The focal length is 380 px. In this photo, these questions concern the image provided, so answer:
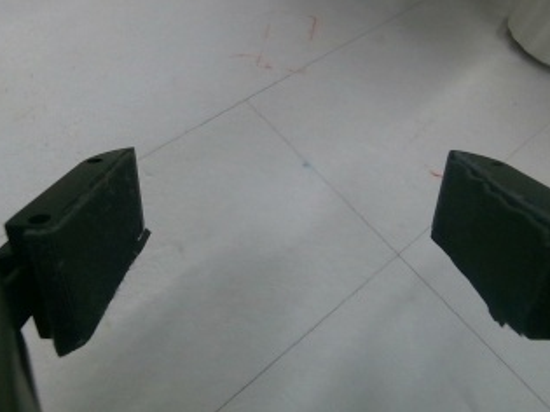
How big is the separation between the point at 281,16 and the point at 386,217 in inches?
4.87

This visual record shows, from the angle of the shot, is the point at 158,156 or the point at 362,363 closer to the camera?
the point at 362,363

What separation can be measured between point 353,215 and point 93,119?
4.59 inches

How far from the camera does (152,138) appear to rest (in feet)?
0.52

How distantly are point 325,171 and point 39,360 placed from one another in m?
0.12

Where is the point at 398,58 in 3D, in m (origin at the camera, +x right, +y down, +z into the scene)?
(0.061, -0.073, 0.190)

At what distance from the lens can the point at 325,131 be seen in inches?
6.51

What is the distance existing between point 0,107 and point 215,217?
109 millimetres

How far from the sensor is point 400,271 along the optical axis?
137mm

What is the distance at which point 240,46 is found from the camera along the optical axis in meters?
0.19

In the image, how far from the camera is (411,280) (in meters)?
0.14

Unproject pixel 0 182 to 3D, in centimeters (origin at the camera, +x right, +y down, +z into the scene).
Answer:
(-10.6, -0.9, 14.3)

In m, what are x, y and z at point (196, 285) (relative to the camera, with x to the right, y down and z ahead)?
(-0.027, 0.027, 0.129)

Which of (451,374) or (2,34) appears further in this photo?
(2,34)

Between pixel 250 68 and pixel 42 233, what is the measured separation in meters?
0.14

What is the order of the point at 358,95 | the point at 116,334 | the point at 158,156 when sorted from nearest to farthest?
the point at 116,334 < the point at 158,156 < the point at 358,95

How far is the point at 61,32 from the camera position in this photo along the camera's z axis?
0.18m

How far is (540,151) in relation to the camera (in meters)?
0.17

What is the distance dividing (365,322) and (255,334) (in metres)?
0.04

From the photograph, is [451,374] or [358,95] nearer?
[451,374]

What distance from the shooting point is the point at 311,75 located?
18.1 cm

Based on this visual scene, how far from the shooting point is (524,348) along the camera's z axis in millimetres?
128

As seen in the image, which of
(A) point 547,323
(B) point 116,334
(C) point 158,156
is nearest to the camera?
(A) point 547,323
